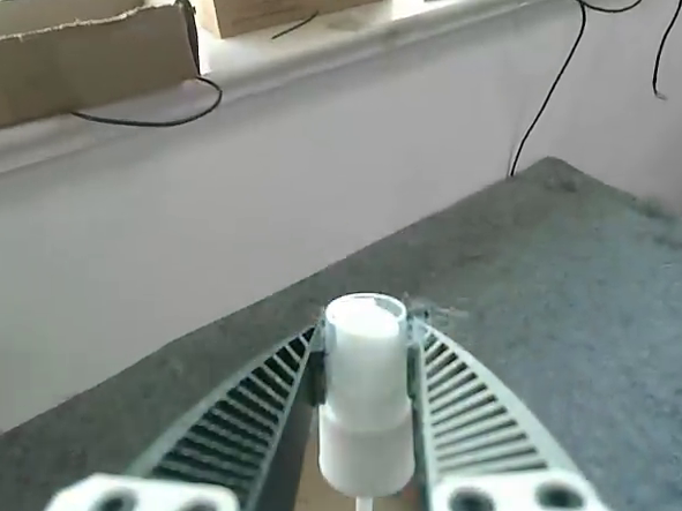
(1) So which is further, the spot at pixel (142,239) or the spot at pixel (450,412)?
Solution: the spot at pixel (142,239)
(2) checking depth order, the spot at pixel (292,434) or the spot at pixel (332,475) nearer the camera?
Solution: the spot at pixel (292,434)
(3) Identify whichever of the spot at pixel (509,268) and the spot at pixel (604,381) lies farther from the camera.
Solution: the spot at pixel (509,268)
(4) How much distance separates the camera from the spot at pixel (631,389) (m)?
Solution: 0.453 metres
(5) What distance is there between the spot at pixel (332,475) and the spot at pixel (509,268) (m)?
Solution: 0.498 metres
